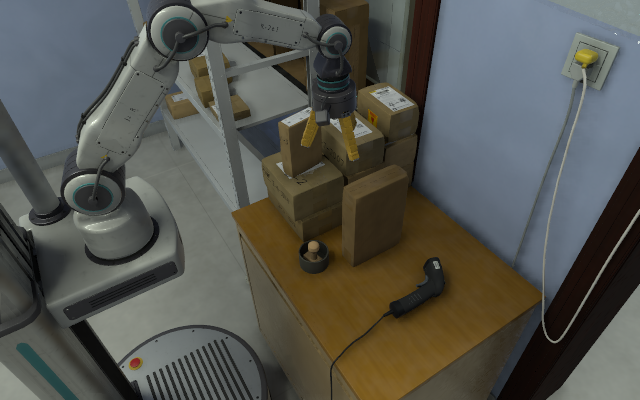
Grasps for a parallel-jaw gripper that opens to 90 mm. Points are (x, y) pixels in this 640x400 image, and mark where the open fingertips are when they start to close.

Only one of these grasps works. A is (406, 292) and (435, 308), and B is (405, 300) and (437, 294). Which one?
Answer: A

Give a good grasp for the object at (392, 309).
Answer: [[407, 288], [436, 307]]

